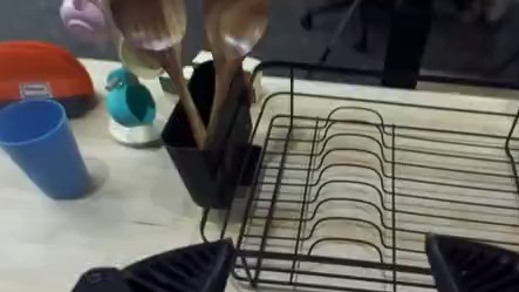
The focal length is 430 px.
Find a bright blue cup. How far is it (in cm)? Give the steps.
Location: (28, 127)
Edges: (22, 170), (69, 128)
Size in pixels = √((69 - 22)² + (170 - 128)²) = 63 px
Physical size ≈ 7.1 cm
Distance = focal length × physical size / size in pixels = 430 × 7.1 / 63 = 48.5 cm
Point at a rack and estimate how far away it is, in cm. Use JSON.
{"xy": [382, 174], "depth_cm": 57.5}
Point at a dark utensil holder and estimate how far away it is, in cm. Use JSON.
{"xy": [216, 170], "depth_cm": 44.2}
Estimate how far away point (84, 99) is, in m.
0.62
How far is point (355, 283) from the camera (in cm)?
47.3
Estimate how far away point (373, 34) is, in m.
2.46
